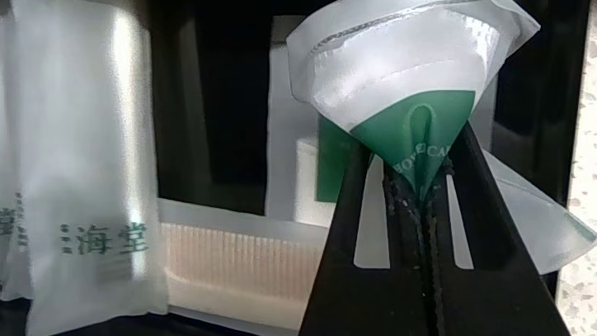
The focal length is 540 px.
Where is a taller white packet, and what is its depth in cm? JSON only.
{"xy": [83, 51], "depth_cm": 15.3}
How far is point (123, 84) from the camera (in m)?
0.156
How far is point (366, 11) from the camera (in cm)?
11.6
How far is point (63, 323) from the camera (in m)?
0.157
